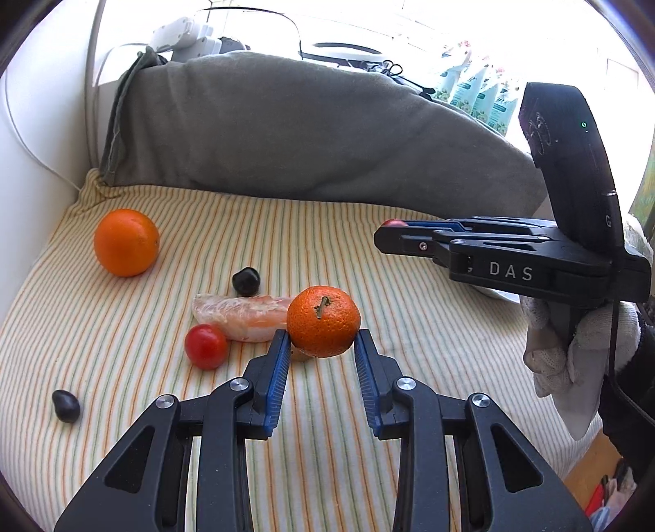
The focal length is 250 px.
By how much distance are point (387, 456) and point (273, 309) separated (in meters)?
0.129

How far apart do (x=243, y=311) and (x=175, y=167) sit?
0.828 feet

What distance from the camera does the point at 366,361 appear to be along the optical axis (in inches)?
3.66

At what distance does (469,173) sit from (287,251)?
1.033 feet

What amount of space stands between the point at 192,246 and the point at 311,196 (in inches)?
6.94

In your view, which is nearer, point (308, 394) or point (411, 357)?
point (308, 394)

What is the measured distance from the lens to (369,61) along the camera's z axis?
38.0cm

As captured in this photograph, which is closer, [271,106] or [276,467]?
[276,467]

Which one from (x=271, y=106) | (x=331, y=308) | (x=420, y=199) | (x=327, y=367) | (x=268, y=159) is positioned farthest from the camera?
(x=420, y=199)

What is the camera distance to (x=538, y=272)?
0.070 meters

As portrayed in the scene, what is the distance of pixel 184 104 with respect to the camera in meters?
0.222

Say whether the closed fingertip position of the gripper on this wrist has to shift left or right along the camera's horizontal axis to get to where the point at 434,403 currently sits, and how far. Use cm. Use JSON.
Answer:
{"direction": "right", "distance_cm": 3.5}

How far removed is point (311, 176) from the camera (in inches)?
12.43

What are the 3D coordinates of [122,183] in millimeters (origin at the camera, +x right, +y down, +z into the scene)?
(-284, -124, 255)

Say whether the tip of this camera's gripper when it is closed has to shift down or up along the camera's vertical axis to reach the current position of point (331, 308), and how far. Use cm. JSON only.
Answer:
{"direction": "up", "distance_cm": 1.8}

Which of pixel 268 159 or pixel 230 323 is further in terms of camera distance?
pixel 268 159

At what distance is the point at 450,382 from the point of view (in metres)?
0.175

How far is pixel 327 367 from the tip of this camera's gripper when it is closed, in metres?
0.056

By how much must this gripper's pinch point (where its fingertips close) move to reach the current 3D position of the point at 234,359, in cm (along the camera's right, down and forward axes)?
(-6.3, 2.8, 3.4)

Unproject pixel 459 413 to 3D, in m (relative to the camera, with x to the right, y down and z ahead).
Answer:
(0.045, 0.047, 0.064)

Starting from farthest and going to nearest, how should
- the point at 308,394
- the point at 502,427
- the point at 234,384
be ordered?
the point at 308,394 → the point at 234,384 → the point at 502,427

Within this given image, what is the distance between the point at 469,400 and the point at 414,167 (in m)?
0.337

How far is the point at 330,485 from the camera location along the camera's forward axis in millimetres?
107

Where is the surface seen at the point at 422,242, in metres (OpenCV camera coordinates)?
(0.056, -0.016, 0.135)

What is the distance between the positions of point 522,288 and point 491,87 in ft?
1.985

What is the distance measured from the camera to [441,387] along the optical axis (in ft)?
0.561

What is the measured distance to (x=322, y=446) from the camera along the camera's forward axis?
127 mm
